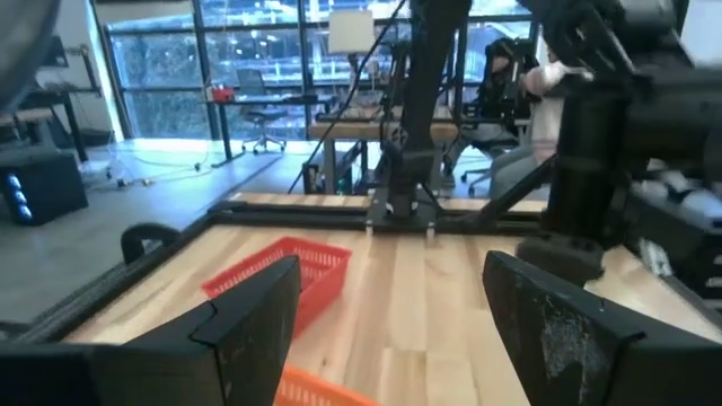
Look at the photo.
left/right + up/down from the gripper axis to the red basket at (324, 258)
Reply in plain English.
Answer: It's 3 inches to the left and 7 inches down.
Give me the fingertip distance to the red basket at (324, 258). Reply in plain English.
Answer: Distance is 16 inches.
